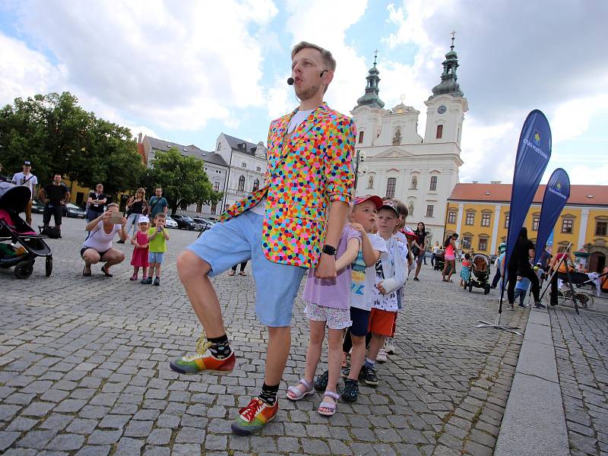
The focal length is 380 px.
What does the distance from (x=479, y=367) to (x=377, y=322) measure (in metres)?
1.52

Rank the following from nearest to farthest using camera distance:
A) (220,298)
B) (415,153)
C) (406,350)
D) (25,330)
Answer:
(25,330) → (406,350) → (220,298) → (415,153)

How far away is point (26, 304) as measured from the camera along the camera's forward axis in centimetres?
443

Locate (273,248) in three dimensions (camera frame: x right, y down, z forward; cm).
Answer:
(-16, 11, 202)

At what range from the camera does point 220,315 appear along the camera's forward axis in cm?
211

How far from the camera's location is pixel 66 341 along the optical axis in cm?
334

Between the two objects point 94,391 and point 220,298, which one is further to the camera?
point 220,298

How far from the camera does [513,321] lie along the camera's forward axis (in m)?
7.59

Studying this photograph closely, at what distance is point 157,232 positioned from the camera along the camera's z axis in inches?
278

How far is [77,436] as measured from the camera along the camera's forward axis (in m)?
1.96

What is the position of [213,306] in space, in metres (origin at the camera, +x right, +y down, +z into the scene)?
(-0.49, 0.43, 2.10)

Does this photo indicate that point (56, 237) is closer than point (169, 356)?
No

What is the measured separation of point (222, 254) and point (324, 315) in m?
1.11

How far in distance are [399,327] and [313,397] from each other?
3.09 metres

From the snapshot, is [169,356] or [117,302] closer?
[169,356]

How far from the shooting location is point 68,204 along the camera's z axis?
33.8 meters

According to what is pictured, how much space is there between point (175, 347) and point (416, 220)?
2351 inches

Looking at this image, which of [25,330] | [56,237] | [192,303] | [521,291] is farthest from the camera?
[56,237]

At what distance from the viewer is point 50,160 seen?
3603 centimetres

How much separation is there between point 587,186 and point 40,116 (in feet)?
228

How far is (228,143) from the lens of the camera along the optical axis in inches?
3027

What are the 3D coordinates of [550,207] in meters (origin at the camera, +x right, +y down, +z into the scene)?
(6.24, -0.51, 9.70)

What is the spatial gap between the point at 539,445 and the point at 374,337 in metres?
1.43
